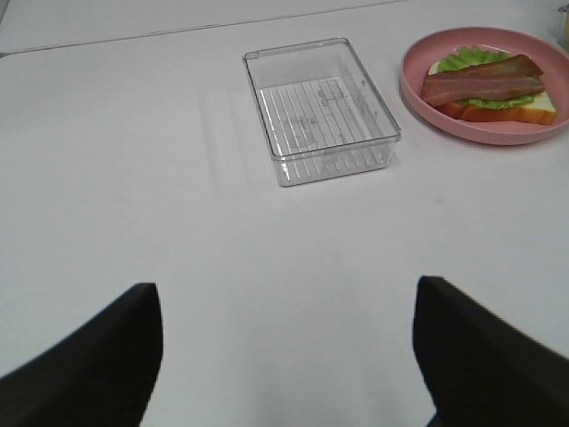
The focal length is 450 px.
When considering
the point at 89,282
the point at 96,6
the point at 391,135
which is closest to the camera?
the point at 89,282

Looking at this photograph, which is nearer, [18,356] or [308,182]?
[18,356]

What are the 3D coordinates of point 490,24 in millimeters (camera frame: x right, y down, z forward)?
(303, -277, 662)

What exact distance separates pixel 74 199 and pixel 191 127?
15.3 cm

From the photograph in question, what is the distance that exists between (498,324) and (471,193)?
402 mm

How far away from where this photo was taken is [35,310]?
398mm

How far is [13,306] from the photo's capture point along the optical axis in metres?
0.40

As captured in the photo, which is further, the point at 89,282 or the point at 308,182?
the point at 308,182

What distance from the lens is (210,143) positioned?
0.52 m

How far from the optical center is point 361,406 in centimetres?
34.3

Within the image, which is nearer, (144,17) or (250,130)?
(250,130)

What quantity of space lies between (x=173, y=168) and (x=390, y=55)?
1.111ft

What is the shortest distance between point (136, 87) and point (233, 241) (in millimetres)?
285

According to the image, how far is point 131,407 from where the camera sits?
10.1cm

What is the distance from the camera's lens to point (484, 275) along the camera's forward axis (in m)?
0.41

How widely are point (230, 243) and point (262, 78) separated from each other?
24.8cm

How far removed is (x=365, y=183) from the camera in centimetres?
47.8

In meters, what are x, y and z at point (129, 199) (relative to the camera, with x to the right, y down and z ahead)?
(-0.160, -0.015, 0.473)

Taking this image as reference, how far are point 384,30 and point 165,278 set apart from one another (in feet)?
1.58

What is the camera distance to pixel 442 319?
0.10 metres

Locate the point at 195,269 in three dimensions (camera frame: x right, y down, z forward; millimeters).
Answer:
(-81, 51, 418)

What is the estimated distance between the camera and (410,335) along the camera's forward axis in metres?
0.37

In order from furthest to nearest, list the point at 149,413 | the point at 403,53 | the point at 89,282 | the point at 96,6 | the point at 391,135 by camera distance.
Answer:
the point at 96,6 > the point at 403,53 > the point at 391,135 > the point at 89,282 > the point at 149,413
